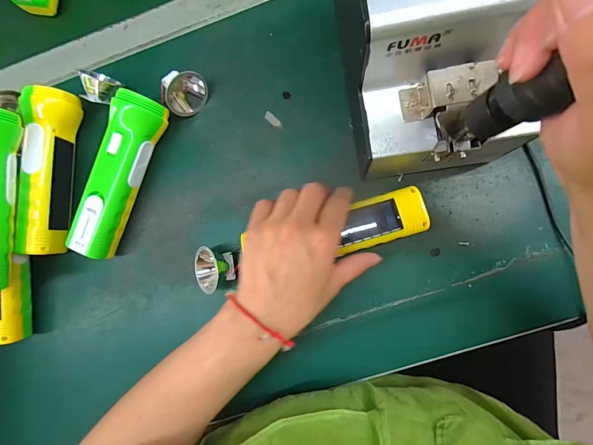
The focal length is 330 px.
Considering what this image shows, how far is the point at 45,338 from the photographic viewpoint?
0.348m

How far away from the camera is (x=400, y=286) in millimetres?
315

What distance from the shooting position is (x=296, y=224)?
9.43 inches

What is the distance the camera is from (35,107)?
32.2cm

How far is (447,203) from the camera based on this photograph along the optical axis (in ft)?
1.032

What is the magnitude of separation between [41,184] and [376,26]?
337 millimetres

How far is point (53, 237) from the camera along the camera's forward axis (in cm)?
32.9

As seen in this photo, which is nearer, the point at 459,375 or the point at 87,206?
the point at 87,206

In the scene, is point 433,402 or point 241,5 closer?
point 433,402

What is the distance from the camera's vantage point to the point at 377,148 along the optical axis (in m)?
0.247

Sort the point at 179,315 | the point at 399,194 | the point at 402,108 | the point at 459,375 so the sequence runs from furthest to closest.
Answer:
the point at 459,375
the point at 179,315
the point at 399,194
the point at 402,108

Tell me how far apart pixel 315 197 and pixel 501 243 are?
188 millimetres

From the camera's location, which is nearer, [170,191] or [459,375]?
[170,191]

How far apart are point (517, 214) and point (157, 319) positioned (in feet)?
1.220

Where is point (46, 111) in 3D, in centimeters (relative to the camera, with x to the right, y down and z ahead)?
(-24.8, -11.0, 32.3)

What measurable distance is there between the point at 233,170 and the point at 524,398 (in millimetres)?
469

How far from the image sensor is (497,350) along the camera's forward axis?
44.4cm

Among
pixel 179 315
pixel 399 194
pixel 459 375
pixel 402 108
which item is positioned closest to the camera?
pixel 402 108

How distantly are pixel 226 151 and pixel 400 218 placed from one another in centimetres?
18.9

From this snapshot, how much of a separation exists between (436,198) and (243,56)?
9.82 inches

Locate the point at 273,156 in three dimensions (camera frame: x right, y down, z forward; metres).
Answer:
(-0.025, -0.069, 0.344)

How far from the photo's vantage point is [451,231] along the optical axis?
0.311 meters

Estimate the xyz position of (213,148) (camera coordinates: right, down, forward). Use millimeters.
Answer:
(-88, -79, 346)
